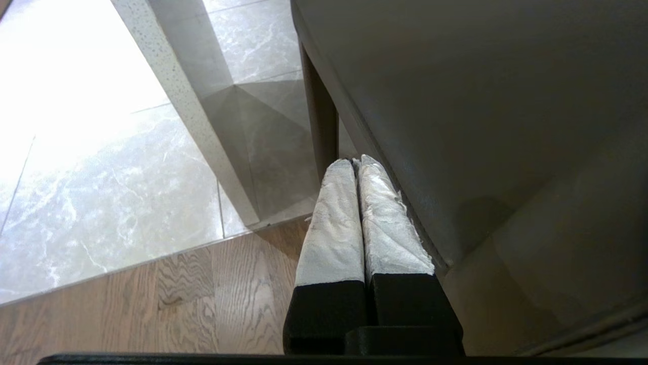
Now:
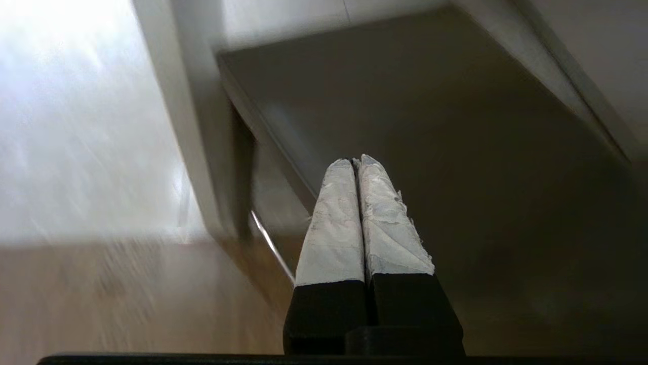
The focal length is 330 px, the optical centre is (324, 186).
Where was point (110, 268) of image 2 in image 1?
[164, 283]
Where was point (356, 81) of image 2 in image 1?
out of view
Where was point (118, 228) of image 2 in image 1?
[164, 246]
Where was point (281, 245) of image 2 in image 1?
hidden
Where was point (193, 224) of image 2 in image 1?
[232, 225]
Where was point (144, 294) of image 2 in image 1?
[200, 300]
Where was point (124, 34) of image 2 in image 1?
[136, 83]
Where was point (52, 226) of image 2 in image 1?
[107, 258]
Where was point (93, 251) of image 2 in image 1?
[147, 271]
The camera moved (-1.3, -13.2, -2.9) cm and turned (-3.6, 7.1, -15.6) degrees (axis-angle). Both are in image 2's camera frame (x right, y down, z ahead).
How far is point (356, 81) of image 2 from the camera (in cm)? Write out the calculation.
Same point in image 1: out of view, so can't triangulate
Depth: about 38.9 cm
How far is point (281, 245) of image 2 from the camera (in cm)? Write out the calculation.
Same point in image 1: hidden, so can't triangulate
Depth: about 85.5 cm
